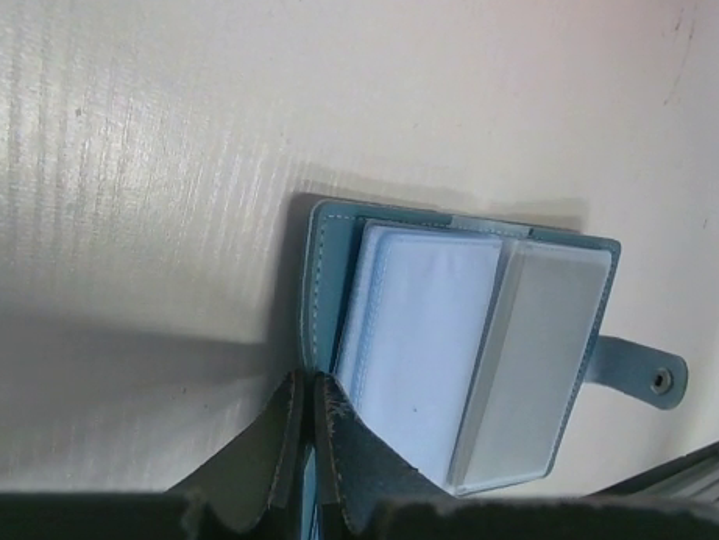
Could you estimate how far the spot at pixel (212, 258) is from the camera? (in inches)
About 5.1in.
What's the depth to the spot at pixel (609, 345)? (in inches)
10.0in from the camera.
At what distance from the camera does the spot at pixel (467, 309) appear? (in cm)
It's roughly 18.1cm from the lens.
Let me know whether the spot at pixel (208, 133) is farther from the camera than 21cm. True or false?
false
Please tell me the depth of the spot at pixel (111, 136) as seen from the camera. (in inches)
About 4.2in from the camera.
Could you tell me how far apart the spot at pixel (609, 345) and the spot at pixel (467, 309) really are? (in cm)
approx 10.4cm
